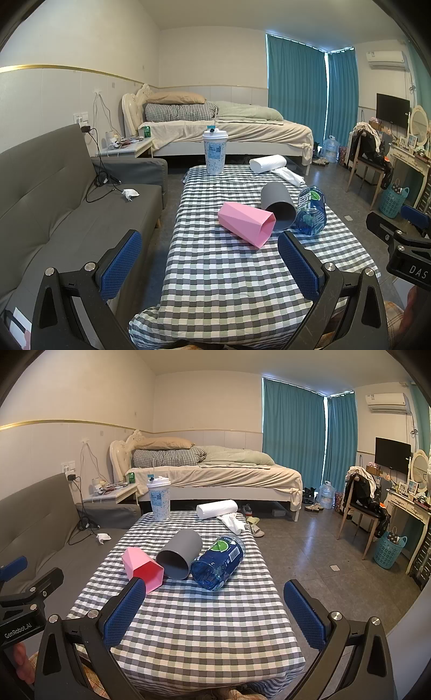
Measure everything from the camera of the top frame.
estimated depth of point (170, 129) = 1.594 m.
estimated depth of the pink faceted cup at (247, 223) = 0.255 m.
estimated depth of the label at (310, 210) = 0.267 m.
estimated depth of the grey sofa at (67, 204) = 0.630 m.
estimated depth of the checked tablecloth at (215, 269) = 0.231 m.
